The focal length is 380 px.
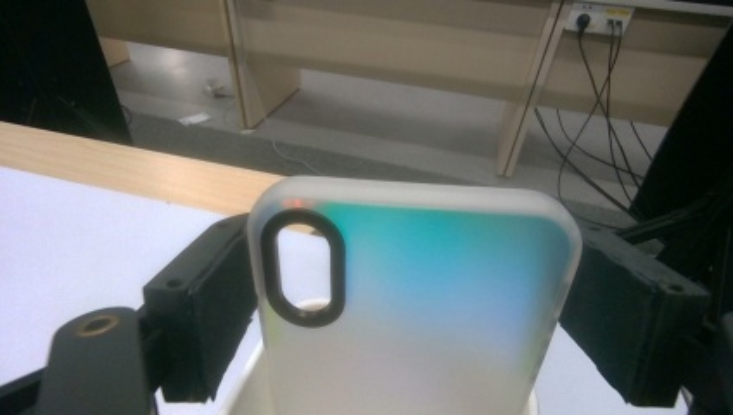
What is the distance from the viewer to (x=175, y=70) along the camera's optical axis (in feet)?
7.464

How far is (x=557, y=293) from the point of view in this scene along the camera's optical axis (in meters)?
0.073

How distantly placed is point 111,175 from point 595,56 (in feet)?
4.544

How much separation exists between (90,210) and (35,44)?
46.68 inches

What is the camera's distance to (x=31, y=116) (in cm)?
127.0

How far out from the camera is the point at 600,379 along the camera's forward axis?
0.235m

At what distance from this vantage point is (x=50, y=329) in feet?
0.791

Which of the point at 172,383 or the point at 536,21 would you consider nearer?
the point at 172,383

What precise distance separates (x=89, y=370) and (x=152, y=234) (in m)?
0.297

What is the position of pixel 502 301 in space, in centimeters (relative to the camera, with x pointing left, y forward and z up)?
(-2.7, 7.5, -1.9)

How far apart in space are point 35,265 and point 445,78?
4.525 feet

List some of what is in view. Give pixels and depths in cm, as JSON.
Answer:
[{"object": "phone case", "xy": [415, 303], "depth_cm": 7.6}]

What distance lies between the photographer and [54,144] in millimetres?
442

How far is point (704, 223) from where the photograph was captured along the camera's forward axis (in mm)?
931

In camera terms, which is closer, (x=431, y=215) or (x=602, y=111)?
(x=431, y=215)

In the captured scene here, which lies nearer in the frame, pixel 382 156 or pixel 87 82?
pixel 87 82

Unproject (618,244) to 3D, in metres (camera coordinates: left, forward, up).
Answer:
(-0.054, 0.080, -0.008)

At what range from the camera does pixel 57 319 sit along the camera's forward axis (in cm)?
24.7
